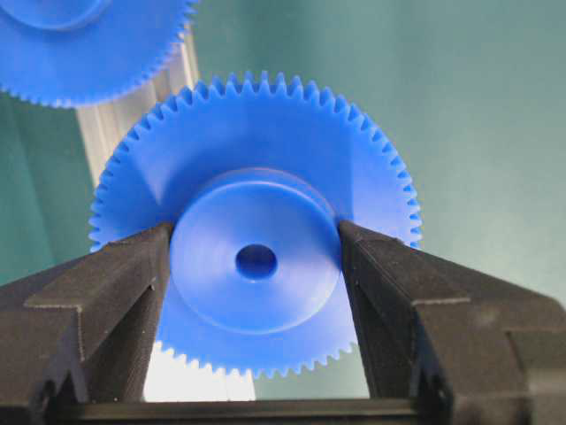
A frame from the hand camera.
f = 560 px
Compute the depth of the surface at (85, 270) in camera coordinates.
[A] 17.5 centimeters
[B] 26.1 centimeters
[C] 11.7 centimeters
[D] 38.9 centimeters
C
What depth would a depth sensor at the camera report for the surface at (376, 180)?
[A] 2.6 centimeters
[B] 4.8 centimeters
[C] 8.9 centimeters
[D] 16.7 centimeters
D
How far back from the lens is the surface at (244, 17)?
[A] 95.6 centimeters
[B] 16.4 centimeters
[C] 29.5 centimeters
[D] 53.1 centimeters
C
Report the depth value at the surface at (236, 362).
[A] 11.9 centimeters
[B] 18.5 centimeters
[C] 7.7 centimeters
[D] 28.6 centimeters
B
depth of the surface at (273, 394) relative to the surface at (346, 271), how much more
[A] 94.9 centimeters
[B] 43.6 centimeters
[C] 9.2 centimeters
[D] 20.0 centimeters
D
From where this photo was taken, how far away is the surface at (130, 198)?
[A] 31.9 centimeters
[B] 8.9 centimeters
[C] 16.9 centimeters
C
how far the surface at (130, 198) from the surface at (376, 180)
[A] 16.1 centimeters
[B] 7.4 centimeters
B
